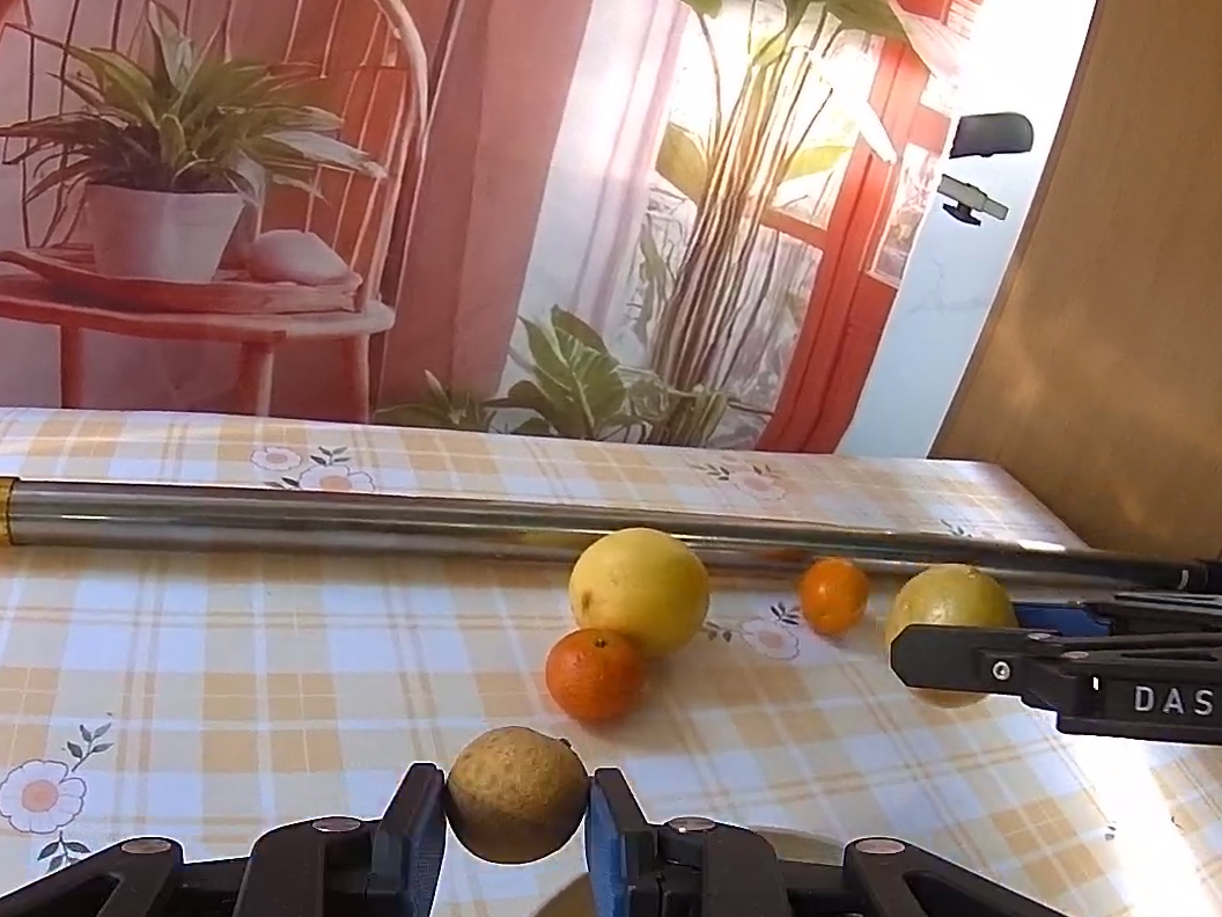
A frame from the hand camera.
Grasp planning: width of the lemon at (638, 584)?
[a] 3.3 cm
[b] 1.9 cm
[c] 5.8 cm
[c] 5.8 cm
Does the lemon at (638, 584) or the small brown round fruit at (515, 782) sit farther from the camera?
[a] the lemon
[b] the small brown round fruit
[a] the lemon
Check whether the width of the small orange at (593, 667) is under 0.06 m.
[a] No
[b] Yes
[b] Yes
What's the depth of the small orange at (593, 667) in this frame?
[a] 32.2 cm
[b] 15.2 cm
[a] 32.2 cm
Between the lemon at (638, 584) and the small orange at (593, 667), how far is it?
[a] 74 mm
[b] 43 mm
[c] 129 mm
[b] 43 mm
